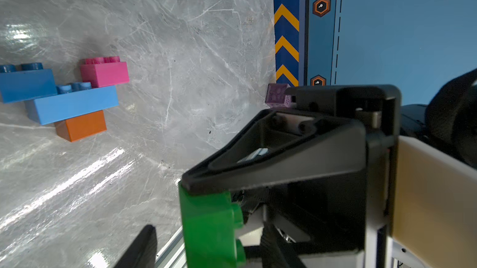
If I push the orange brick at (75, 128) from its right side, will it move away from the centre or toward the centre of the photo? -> away from the centre
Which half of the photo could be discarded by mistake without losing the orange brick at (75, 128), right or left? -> right
